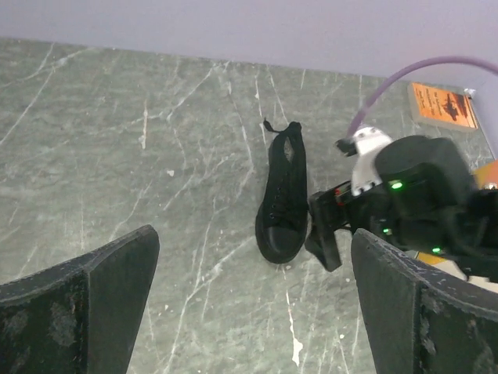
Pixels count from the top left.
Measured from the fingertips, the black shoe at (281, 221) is 41.2 cm away.
